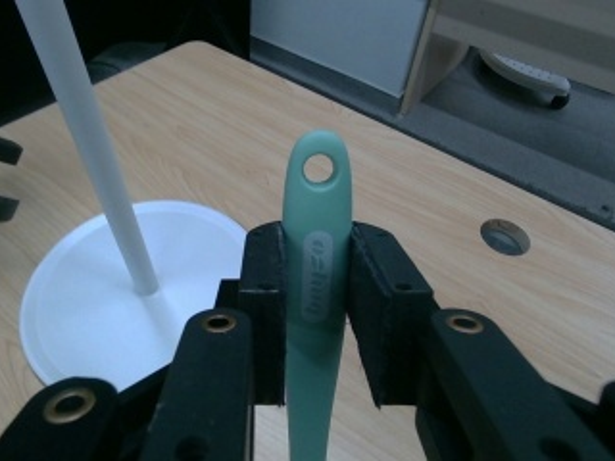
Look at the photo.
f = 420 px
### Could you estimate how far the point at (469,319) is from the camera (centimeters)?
7.2 cm from the camera.

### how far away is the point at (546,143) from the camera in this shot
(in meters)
1.598 m, roughly.

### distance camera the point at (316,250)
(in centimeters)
It's 10.0 cm away.

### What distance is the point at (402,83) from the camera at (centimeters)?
155.1 cm.

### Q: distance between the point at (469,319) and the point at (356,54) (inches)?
Estimated: 65.4 in.

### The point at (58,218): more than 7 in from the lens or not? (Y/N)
Y

